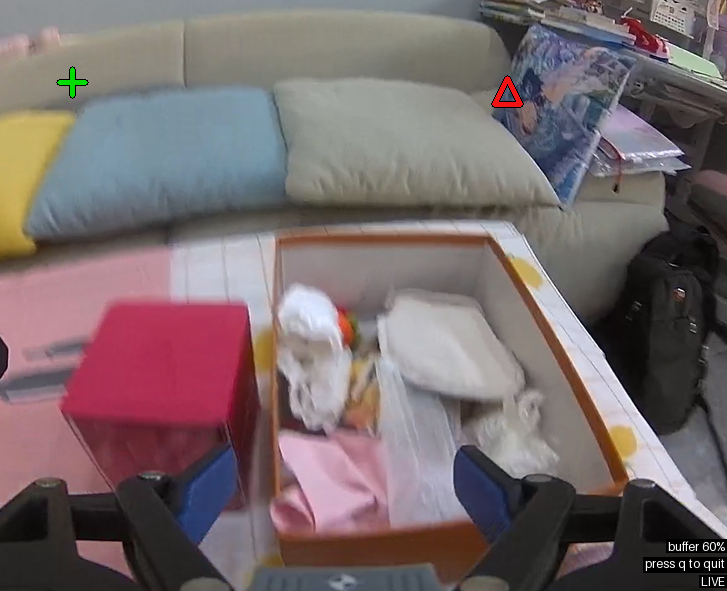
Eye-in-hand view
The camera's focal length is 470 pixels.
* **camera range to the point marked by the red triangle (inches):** 37.5
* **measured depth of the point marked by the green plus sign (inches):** 41.1
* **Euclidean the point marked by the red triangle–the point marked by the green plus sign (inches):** 44.1
